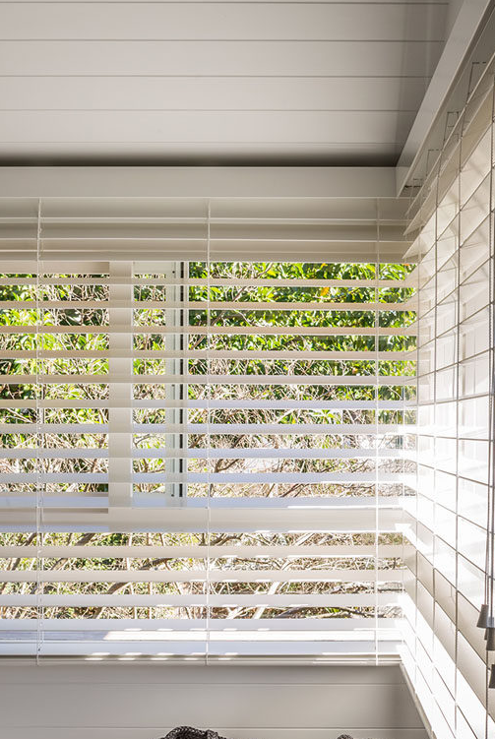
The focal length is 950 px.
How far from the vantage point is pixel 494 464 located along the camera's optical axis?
1558 millimetres

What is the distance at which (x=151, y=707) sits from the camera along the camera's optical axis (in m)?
3.07

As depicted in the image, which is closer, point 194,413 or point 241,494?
point 194,413

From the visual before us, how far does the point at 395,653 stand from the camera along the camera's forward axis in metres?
3.04

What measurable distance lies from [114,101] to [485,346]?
1.45 meters

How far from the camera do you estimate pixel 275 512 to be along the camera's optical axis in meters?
3.11

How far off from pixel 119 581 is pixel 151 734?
538 mm

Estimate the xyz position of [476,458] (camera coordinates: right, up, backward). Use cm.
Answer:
(49, -19, -199)

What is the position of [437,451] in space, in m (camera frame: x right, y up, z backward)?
(0.48, -0.21, -2.40)

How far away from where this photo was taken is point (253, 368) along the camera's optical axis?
4.15m

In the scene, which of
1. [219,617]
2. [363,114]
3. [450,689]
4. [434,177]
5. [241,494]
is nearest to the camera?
[450,689]

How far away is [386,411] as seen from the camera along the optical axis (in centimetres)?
318

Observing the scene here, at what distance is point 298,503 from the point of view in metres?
3.11

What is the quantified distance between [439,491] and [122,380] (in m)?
1.26

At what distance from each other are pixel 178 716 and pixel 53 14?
7.05 feet

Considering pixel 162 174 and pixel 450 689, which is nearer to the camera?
pixel 450 689

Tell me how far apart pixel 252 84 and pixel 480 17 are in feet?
4.17

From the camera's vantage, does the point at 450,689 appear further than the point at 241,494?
No

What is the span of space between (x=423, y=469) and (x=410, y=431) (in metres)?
0.15

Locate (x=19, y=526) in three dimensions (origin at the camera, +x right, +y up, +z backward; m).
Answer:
(-0.75, -0.52, -3.14)

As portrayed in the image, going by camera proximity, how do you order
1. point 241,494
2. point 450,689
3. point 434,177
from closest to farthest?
point 450,689, point 434,177, point 241,494

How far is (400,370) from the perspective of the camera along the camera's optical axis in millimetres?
3202

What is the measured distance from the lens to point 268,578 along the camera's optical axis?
3053 mm
